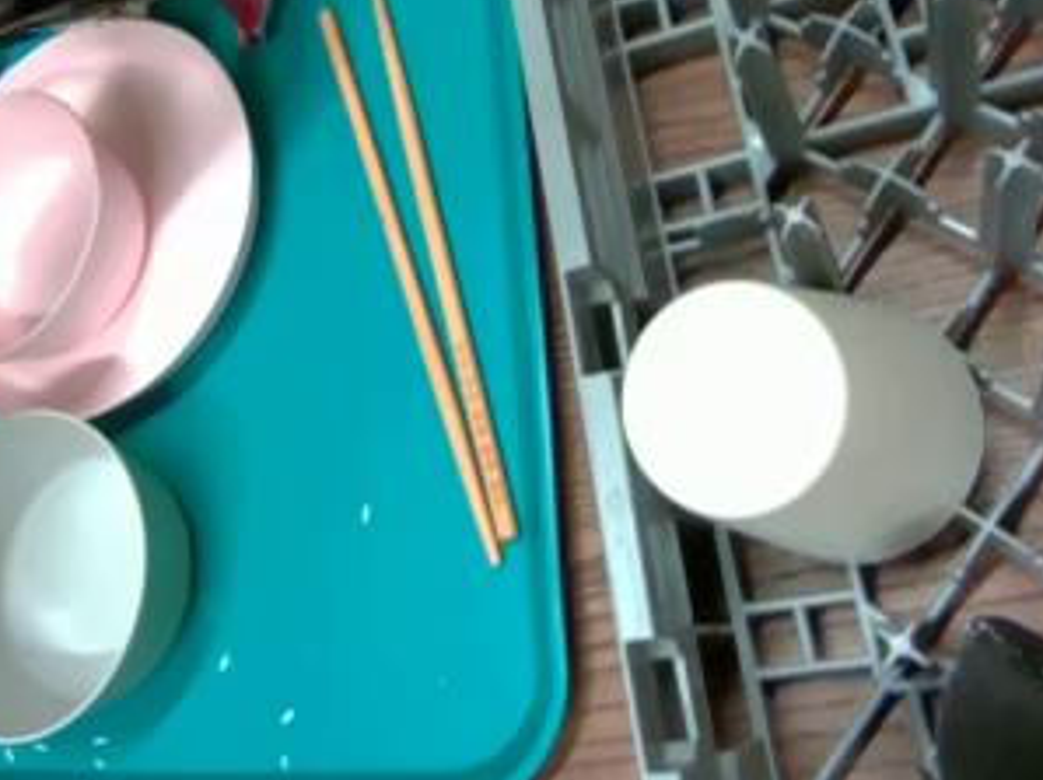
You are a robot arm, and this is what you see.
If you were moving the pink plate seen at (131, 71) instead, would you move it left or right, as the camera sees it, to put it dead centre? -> Right
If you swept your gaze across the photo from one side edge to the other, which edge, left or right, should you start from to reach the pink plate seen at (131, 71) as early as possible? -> Left
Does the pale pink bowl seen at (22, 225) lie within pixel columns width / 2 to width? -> No
